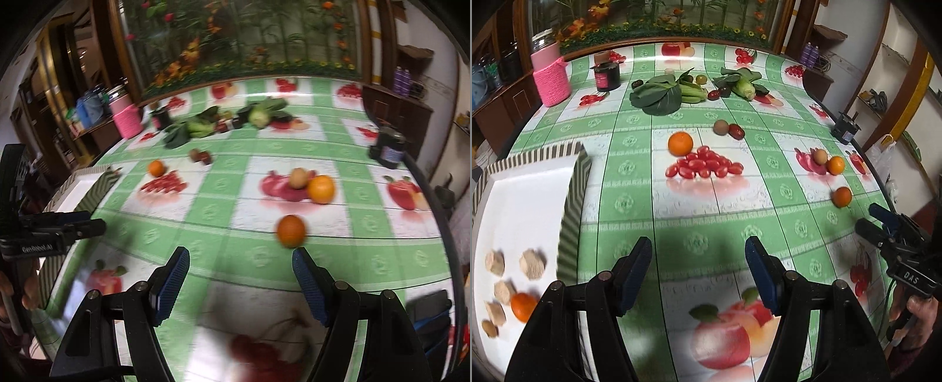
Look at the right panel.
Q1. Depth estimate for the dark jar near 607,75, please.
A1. Close to 28.1 centimeters.

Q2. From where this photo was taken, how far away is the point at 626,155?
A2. I'd estimate 21.4 centimeters.

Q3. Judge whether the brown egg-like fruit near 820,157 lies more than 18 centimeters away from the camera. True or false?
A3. True.

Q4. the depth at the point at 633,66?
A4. 37.7 centimeters.

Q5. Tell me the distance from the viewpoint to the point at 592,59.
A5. Close to 34.0 centimeters.

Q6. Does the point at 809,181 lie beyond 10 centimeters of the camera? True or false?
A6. True.

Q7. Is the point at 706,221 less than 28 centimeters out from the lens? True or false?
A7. True.

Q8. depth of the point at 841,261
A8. It's 16.5 centimeters away.

